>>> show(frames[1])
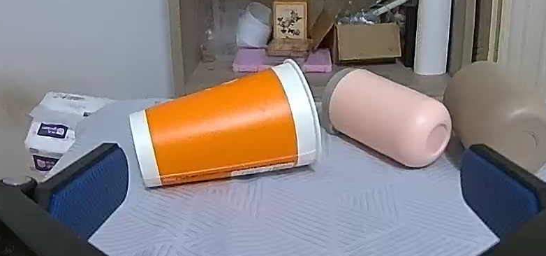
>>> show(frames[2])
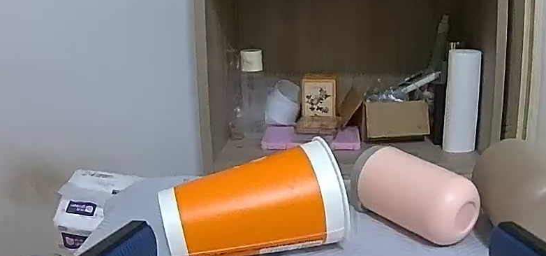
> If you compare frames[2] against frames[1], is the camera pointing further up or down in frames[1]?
down
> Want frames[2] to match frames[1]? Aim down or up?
down
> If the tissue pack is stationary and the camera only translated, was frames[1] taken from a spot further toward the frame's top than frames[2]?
no
